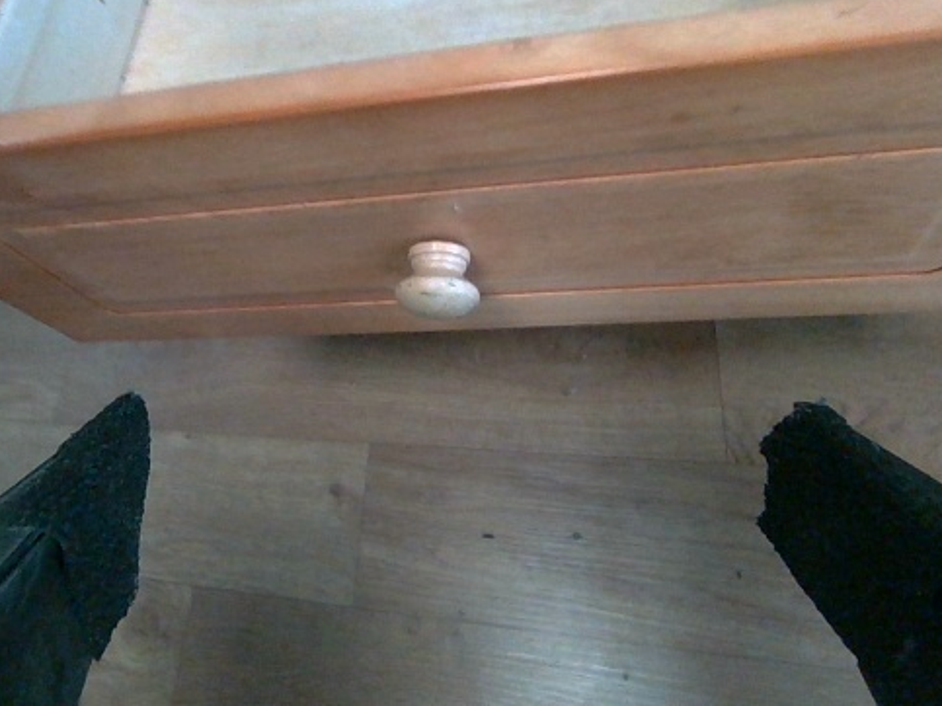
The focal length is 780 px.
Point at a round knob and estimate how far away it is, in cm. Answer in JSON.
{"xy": [433, 291], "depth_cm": 21.7}
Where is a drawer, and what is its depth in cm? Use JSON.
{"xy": [650, 38], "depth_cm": 15.9}
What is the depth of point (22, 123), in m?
0.20
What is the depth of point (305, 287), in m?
0.27
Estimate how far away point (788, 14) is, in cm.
15.3
